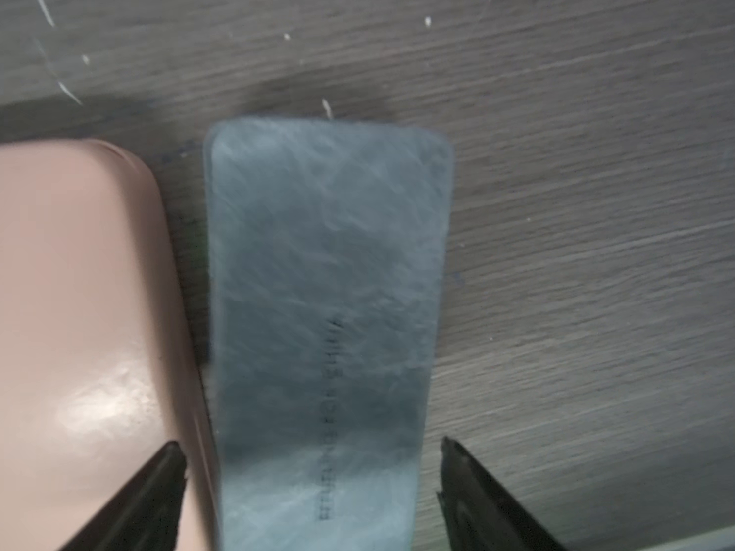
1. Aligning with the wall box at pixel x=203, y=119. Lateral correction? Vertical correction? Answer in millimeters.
No wall box in view.
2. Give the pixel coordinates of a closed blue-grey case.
x=324, y=302
